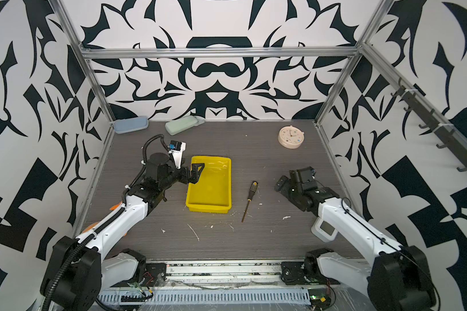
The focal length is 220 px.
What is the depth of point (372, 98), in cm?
88.9
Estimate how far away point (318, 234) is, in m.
0.812
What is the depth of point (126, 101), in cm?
118.7
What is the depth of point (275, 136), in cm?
117.0
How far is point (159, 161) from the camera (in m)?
0.631
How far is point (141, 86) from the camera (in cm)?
111.6
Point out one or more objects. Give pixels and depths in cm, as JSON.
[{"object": "pink round clock", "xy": [291, 137], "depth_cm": 112.9}]
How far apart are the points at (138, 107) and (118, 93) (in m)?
0.123
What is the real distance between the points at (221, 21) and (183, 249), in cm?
90.2
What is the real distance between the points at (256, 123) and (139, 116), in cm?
68.1
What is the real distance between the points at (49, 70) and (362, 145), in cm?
128.3
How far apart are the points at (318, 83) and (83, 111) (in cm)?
114.8
